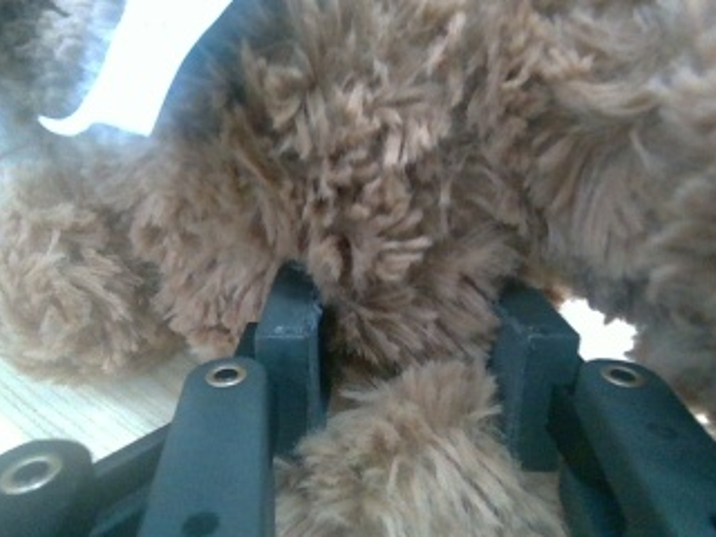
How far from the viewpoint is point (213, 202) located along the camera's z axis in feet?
0.304

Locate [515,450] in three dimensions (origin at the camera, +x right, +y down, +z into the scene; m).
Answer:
(0.026, 0.031, 0.081)

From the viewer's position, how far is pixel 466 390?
0.086 metres

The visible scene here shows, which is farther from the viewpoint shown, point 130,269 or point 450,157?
point 130,269

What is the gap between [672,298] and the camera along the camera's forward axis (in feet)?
0.247

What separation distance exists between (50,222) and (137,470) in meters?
0.064

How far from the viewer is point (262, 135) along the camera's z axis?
87mm

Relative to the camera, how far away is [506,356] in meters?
0.082

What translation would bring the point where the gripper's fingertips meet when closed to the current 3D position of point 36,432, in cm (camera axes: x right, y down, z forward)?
(-9.2, 3.5, 1.4)

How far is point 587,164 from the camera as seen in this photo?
3.09 inches

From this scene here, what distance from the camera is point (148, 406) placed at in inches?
4.62

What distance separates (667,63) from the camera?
72mm

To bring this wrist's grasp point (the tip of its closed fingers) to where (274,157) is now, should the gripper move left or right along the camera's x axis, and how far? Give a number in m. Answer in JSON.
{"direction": "left", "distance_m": 0.023}

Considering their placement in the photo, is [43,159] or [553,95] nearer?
[553,95]

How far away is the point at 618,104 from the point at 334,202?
4.7cm

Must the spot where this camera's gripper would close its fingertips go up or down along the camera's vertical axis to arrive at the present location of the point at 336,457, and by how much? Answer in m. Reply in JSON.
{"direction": "down", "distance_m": 0.024}

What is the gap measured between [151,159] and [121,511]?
0.062 meters

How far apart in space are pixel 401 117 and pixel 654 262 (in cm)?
4.6

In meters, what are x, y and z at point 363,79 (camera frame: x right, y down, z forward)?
(0.001, -0.031, 0.080)

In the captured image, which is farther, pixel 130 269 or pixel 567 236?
pixel 130 269

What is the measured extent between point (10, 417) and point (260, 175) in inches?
4.06

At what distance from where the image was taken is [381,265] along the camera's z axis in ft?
0.278

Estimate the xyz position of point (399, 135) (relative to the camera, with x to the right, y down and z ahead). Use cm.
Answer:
(0.7, -2.2, 8.0)

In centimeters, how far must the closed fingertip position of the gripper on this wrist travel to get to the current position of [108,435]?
7.9

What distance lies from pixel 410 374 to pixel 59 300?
0.247 feet
